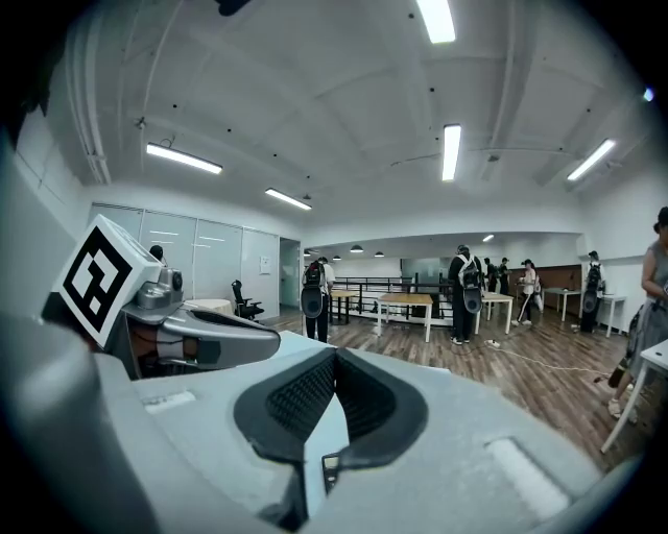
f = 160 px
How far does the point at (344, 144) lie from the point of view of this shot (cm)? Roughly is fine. roughly 251 cm
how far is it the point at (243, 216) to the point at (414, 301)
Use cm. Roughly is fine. roughly 423 cm
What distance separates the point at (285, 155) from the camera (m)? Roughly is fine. roughly 2.78 m
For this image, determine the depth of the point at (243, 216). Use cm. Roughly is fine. roughly 345 cm
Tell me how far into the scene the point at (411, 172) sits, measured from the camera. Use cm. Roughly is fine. roughly 309 cm
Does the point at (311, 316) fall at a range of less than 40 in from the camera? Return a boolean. false
